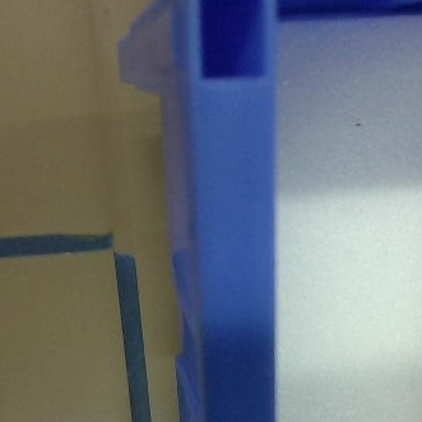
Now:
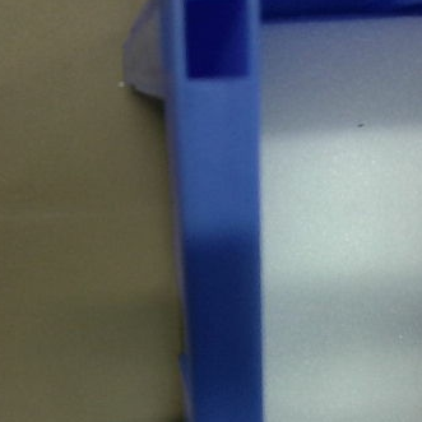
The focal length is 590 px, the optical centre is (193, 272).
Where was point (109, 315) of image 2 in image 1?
out of view
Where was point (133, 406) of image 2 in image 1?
out of view
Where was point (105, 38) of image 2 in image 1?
out of view
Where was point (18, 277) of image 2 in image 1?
out of view
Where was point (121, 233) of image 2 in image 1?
out of view
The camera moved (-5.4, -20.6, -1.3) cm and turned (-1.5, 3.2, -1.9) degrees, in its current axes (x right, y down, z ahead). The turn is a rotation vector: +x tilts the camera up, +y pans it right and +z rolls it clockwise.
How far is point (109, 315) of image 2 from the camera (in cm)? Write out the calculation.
Same point in image 1: out of view, so can't triangulate
Depth ≈ 23.2 cm
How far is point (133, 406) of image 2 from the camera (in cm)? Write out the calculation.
Same point in image 1: out of view, so can't triangulate
Depth ≈ 24.6 cm
